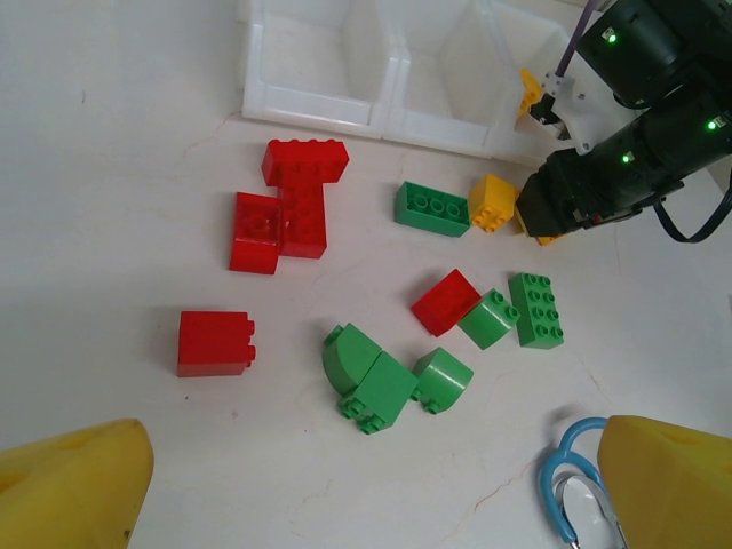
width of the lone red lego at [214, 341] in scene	4.0 cm.
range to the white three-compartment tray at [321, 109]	36.7 cm.
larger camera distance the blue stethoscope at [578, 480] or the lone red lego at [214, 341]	The blue stethoscope.
